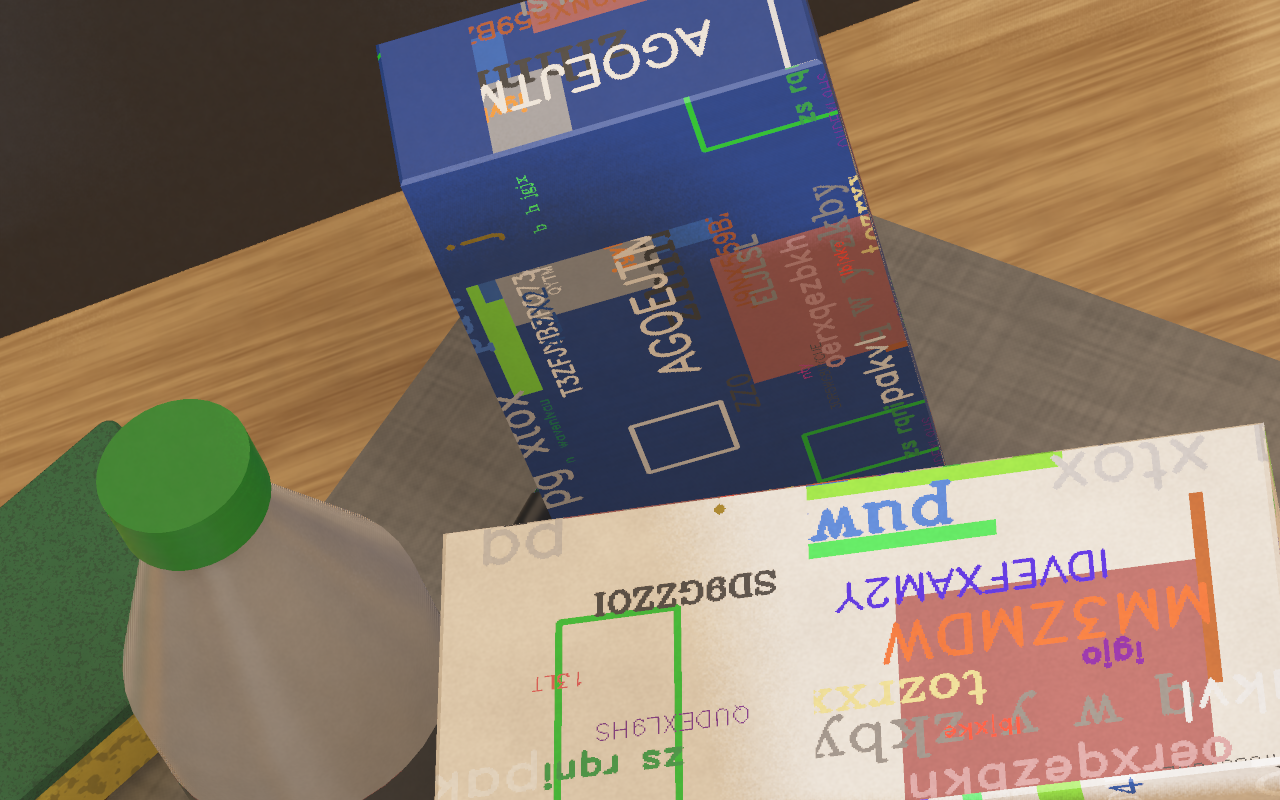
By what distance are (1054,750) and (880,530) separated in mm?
51

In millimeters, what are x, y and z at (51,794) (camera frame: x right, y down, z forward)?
(-138, 93, 899)

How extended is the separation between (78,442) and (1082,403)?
0.811 feet

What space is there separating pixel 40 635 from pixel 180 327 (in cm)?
11.3

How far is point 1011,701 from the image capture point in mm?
595

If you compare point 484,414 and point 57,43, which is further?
point 57,43

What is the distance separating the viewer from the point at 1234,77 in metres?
0.96

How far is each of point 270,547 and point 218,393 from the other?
26.3cm

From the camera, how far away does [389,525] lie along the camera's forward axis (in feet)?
3.10

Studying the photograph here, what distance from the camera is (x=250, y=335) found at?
990 millimetres

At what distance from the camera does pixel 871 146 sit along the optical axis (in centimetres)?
97.8

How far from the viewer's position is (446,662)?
624mm

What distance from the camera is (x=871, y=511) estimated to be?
622 mm

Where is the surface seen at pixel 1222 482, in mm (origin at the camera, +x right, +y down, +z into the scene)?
(93, 13, 609)

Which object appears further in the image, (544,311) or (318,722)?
(544,311)

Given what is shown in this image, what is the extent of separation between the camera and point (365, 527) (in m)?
0.76

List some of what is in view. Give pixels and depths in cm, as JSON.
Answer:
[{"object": "box", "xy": [658, 247], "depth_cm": 79.2}]

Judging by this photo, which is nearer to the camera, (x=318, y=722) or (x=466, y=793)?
(x=466, y=793)
